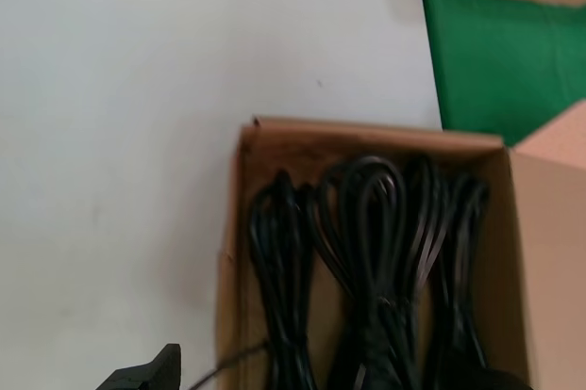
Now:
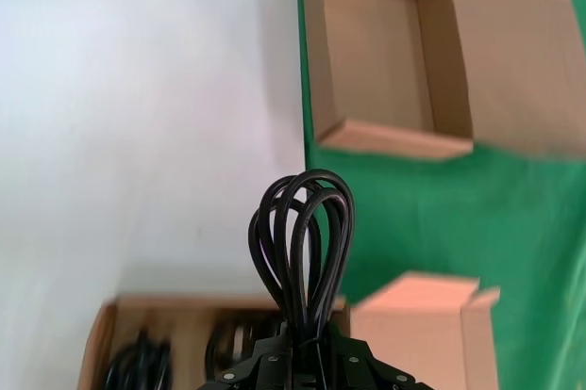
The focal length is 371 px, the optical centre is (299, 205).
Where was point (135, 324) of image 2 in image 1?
[265, 171]
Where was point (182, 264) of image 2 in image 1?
[305, 113]
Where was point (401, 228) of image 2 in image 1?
[539, 84]
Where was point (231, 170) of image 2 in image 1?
[346, 14]
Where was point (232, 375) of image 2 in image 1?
on the gripper
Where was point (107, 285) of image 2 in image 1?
[229, 132]
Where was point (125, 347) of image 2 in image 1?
[257, 193]
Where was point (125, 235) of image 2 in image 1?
[242, 81]
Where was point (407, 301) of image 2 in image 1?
[568, 148]
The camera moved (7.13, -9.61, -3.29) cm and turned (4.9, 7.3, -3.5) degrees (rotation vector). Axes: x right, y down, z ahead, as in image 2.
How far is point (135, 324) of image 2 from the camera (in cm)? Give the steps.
Match in image 1: (265, 171)
Lens distortion: small
Without the rotation = (265, 171) rotated by (-4.9, -7.3, 3.5) degrees = (218, 199)
Shift in y = 199 - 324 = -125 px
Pixels from centre = 199 - 205 = -6 px
Depth = (focal length × move down - pixels from centre × move ahead) / shift = (371 × (-9.61) - (-6) × (-3.29)) / (-125) = (-3565.31 - 19.74) / (-125) = -3585.05 / (-125) = 28.7 cm
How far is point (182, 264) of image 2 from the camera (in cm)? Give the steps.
Match in image 1: (305, 113)
Lens distortion: small
Without the rotation = (305, 113) rotated by (-4.9, -7.3, 3.5) degrees = (262, 145)
Shift in y = 145 - 264 = -119 px
Pixels from centre = 145 - 205 = -60 px
Depth = (focal length × move down - pixels from centre × move ahead) / shift = (371 × (-9.61) - (-60) × (-3.29)) / (-119) = (-3565.31 - 197.4) / (-119) = -3762.71 / (-119) = 31.6 cm
